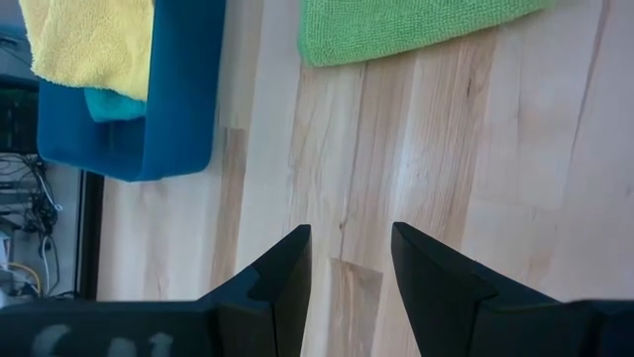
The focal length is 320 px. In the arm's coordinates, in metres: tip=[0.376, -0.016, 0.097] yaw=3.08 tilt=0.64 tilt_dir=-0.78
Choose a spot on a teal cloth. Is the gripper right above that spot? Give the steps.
Teal cloth: at (113, 107)
Where the gripper would land: (418, 220)
Offset right in the picture ≈ -0.297 m
Offset up in the picture ≈ 0.108 m
Picture right, in the arm's axes = (cos(yaw), sin(yaw)) = (cos(3.08), sin(3.08)) = (-0.998, 0.062)
Picture up, in the arm's axes = (-sin(yaw), cos(yaw)) = (-0.062, -0.998)
Move = offset right * picture right + offset up * picture up = -0.297 * (-0.998, 0.062) + 0.108 * (-0.062, -0.998) = (0.290, -0.126) m
New position = tip + move = (0.376, -0.016) + (0.290, -0.126) = (0.666, -0.142) m
Distance to move = sqrt(0.290^2 + (-0.126)^2) = 0.316 m
Lined up (within 0.02 m)? 0.316 >= 0.02, so no
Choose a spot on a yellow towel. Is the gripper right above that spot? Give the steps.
Yellow towel: at (89, 35)
Where the gripper would land: (418, 220)
Offset right in the picture ≈ -0.275 m
Offset up in the picture ≈ 0.163 m
Picture right, in the arm's axes = (cos(yaw), sin(yaw)) = (cos(3.08), sin(3.08)) = (-0.998, 0.062)
Picture up, in the arm's axes = (-sin(yaw), cos(yaw)) = (-0.062, -0.998)
Move = offset right * picture right + offset up * picture up = -0.275 * (-0.998, 0.062) + 0.163 * (-0.062, -0.998) = (0.264, -0.180) m
New position = tip + move = (0.376, -0.016) + (0.264, -0.180) = (0.640, -0.196) m
Distance to move = sqrt(0.264^2 + (-0.180)^2) = 0.320 m
Lined up (within 0.02 m)? 0.320 >= 0.02, so no
